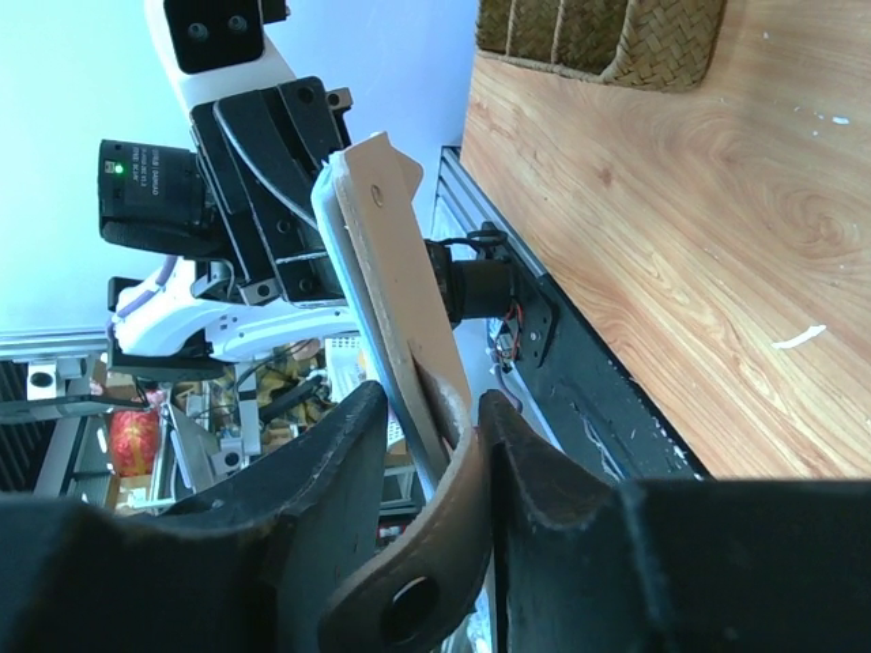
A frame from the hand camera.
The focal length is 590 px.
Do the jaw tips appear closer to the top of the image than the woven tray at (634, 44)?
No.

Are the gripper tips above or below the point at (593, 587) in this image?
Above.

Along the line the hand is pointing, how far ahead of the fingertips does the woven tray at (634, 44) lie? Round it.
Around 25 centimeters.

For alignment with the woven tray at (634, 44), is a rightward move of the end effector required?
Yes.

